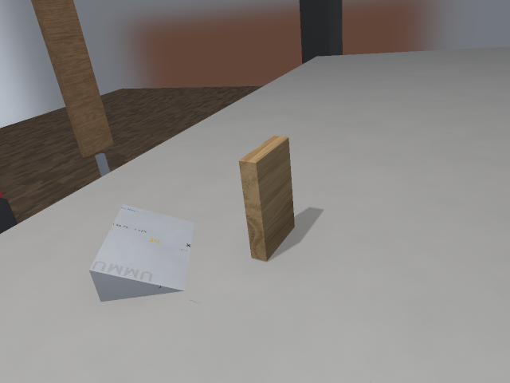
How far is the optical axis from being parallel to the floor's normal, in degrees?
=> 64 deg
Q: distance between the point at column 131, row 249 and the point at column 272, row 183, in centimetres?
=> 11 centimeters
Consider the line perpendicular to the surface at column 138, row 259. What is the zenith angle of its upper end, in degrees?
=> 25 deg
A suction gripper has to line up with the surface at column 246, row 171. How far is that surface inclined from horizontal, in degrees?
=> 90 deg
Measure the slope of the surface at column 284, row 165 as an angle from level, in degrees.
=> 90 deg
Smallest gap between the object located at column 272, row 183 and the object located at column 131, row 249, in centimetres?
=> 5 centimeters
